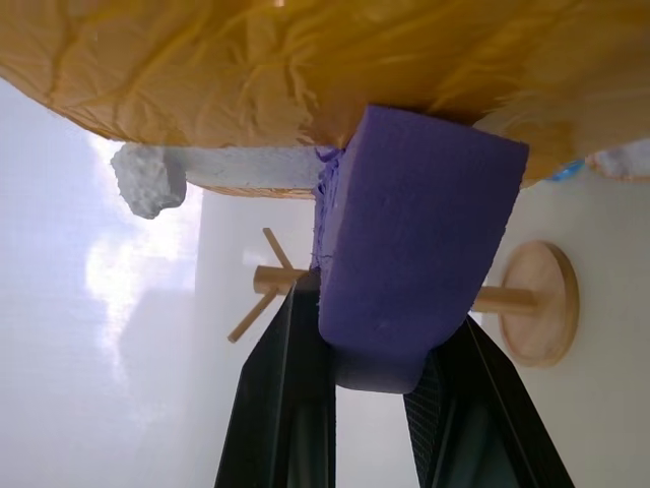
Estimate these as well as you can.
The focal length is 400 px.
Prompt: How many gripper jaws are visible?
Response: Two gripper jaws are visible.

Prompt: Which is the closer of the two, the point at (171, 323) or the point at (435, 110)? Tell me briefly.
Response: That would be the point at (435, 110).

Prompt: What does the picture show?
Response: A black gripper holds a purple foam-like block, with a shiny, wrinkled orange-brown object above it and a wooden stand behind.

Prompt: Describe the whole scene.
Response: Two dark gripper jaws reach up from the bottom of the view and hold a purple block against a wrinkled, glossy orange-brown surface. Behind them, a wooden stand with a round base and pegs appears sideways against a pale surface. A rough grey-white lump is at the left, near a shiny area with bright reflections.

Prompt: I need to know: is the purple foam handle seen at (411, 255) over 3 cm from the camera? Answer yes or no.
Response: yes

